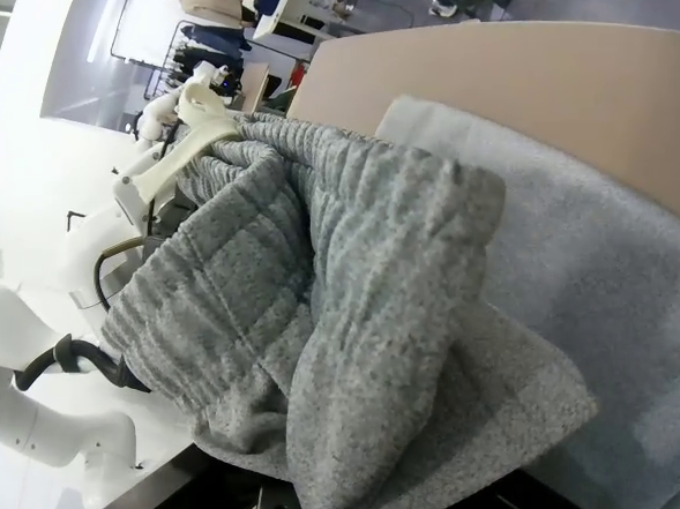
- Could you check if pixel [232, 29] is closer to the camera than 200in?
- Yep
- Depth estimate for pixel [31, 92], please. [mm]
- The depth is 2805mm.
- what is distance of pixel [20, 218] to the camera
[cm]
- That's 318.2cm.
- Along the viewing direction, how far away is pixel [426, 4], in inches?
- 81.5in.
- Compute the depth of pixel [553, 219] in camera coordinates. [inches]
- 7.1in, roughly.
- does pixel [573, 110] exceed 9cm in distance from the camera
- Yep
